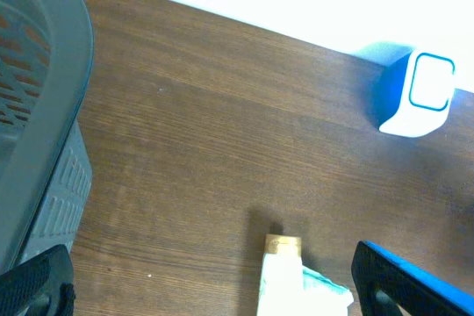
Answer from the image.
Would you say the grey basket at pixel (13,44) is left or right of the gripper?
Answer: Left.
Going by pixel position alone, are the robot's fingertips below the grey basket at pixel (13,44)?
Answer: Yes.
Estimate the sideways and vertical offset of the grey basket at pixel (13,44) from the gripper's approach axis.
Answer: 14.5 cm to the left, 5.7 cm up.
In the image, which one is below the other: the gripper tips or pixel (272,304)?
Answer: Pixel (272,304).
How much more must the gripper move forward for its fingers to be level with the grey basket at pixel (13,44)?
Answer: 14.7 cm.
